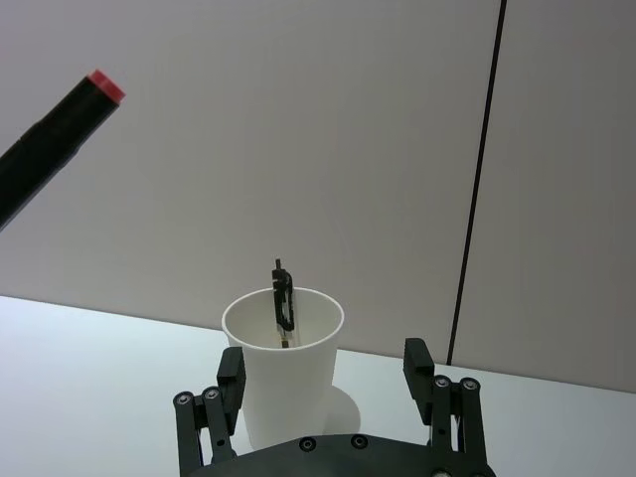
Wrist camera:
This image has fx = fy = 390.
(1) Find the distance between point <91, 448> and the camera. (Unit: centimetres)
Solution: Approx. 32.2 centimetres
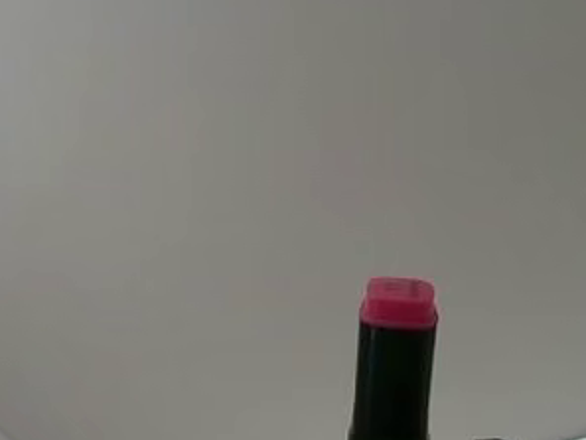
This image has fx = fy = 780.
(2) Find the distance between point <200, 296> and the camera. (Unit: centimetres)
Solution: Approx. 56.7 centimetres
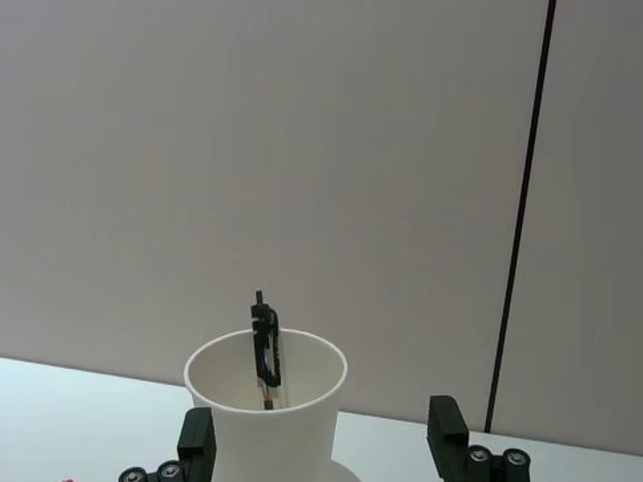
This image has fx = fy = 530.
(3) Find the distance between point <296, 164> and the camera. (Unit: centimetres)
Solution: Approx. 37.3 centimetres
